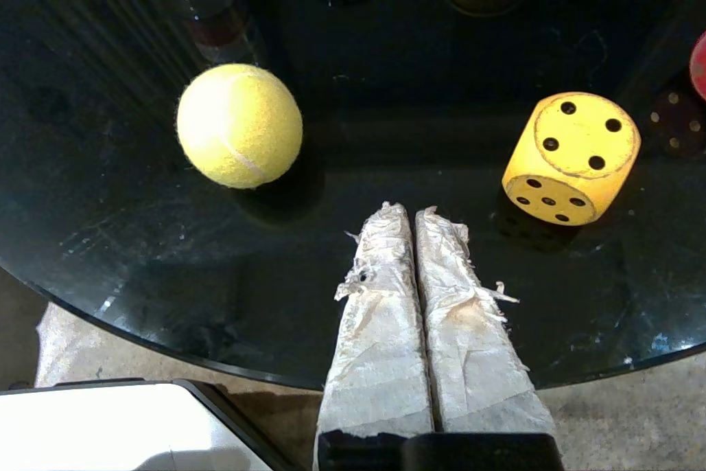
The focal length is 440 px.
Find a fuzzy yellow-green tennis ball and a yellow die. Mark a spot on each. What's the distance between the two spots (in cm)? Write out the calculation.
Fuzzy yellow-green tennis ball: at (237, 121), depth ≈ 21.2 cm
Yellow die: at (579, 143), depth ≈ 19.4 cm
Offset in the image plane ≈ 15.8 cm
Depth offset = 21.2 - 19.4 = 1.8 cm
Straight-line distance = √(offset in the image plane² + depth offset²) = √(15.8² + 1.8²) = 15.9 cm
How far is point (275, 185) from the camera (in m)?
0.261
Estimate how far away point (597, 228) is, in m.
0.231
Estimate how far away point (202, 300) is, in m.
0.245
